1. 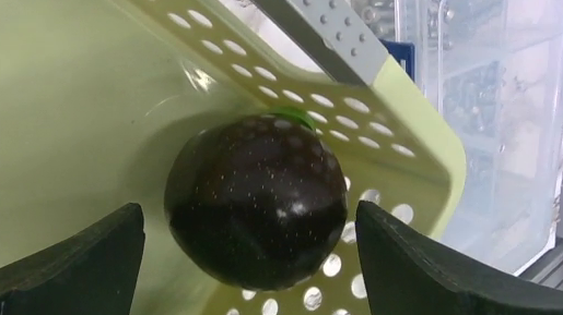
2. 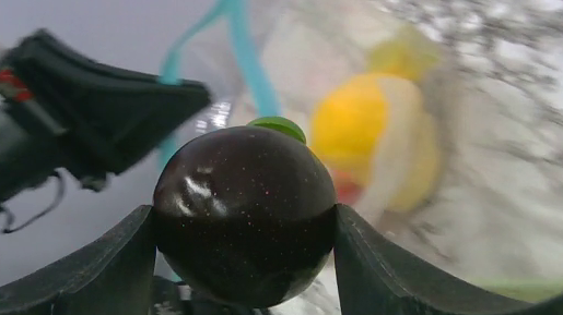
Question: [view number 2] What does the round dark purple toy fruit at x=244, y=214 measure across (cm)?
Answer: 6.0 cm

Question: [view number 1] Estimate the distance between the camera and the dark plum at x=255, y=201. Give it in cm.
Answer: 13.4 cm

